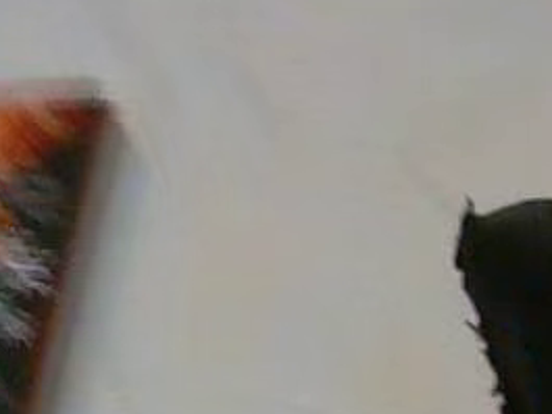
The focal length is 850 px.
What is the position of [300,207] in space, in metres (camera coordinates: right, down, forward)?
(0.007, 0.000, 0.254)

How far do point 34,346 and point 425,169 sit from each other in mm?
123

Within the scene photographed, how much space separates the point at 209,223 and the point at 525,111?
10.1cm

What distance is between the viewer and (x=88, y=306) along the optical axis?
0.784 feet

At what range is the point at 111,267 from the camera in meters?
0.247

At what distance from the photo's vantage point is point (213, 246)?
0.248 meters

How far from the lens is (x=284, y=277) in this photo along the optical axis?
24.0cm

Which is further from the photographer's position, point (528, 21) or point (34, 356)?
point (528, 21)

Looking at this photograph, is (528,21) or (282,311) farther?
(528,21)

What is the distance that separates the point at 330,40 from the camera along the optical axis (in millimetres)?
296

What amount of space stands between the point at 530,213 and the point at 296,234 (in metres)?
0.149

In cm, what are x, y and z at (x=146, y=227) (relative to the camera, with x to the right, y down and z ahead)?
(-3.9, 0.6, 25.4)

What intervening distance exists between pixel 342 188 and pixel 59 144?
90 millimetres

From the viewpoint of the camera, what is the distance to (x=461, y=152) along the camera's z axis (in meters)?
0.260

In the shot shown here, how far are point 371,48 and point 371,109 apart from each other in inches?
1.13

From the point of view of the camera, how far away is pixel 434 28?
0.294 m

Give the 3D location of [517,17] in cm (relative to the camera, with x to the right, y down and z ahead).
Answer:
(7.9, -6.4, 29.3)

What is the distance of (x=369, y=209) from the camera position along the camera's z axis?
0.250 metres

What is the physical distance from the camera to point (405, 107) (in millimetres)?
274

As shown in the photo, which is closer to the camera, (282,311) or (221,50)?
(282,311)

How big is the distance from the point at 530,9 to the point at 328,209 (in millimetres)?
106
